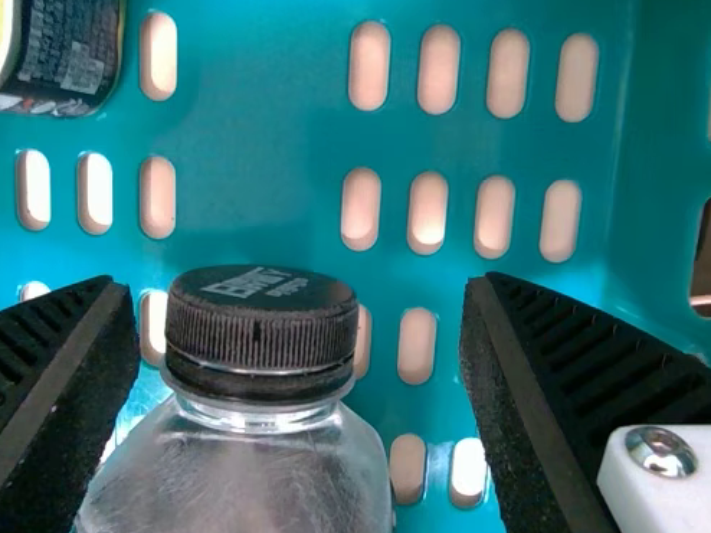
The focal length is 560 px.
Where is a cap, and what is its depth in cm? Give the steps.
Pixel: (265, 334)
Edges: (165, 325), (355, 342)
Apparent size = √((355 − 165)² + (342 − 325)²) = 191 px
Real size ≈ 3.7 cm
Depth = focal length × real size / apparent size = 560 × 3.7 / 191 = 10.8 cm
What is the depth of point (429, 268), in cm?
15.6
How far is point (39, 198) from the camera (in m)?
0.158
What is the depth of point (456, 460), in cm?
16.4
